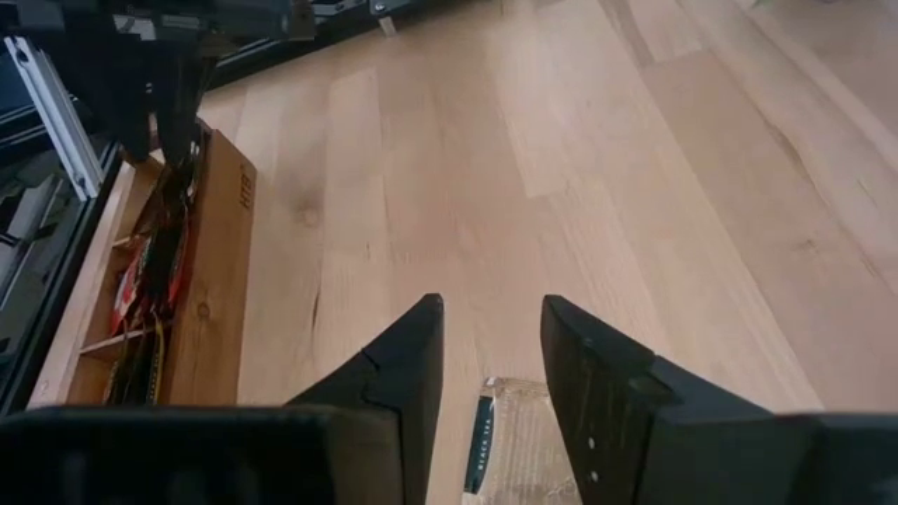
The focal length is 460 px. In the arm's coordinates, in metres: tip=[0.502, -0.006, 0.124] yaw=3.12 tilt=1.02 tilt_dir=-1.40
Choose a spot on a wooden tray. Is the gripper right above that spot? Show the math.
Wooden tray: at (201, 371)
Going straight down, the gripper lands at: (553, 449)
Error right in the picture: about -0.182 m
Error up in the picture: about 0.043 m
Picture right, in the arm's axes = (cos(yaw), sin(yaw)) = (cos(3.12), sin(3.12)) = (-1.000, 0.022)
Picture up, in the arm's axes = (-sin(yaw), cos(yaw)) = (-0.022, -1.000)
Move = error right * picture right + error up * picture up = -0.182 * (-1.000, 0.022) + 0.043 * (-0.022, -1.000) = (0.181, -0.047) m
New position = tip + move = (0.502, -0.006) + (0.181, -0.047) = (0.683, -0.053) m
Length of the move = sqrt(0.181^2 + (-0.047)^2) = 0.187 m
Lined up (within 0.02 m)? 0.187 >= 0.02, so no
